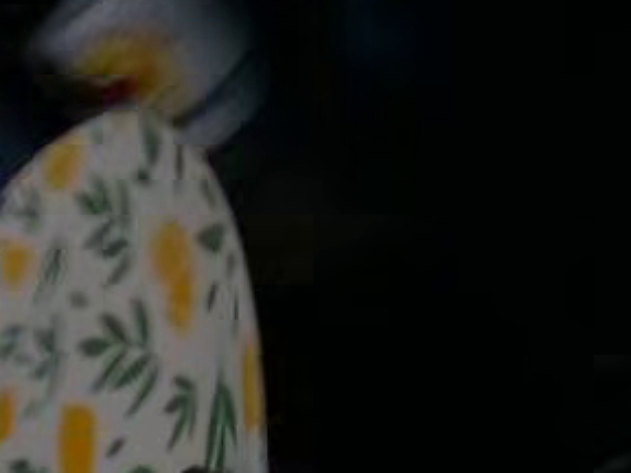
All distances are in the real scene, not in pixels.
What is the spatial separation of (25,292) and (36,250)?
11 millimetres

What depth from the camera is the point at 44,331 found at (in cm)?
18.5

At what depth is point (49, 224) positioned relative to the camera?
184 mm

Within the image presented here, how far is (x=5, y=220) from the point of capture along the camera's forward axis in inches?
7.86

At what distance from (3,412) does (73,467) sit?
0.116 ft

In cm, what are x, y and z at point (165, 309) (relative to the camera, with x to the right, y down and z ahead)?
(-2.5, 1.2, 14.6)

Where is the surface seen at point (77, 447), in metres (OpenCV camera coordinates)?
(-0.047, 0.042, 0.168)

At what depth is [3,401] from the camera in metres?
0.195

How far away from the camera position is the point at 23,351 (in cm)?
19.1

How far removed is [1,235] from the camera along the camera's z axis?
7.82 inches

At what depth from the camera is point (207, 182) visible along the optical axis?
0.495 feet

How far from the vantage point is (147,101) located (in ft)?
1.291

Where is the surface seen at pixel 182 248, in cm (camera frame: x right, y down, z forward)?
(-2.2, 0.2, 14.6)

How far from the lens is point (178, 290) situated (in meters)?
0.144
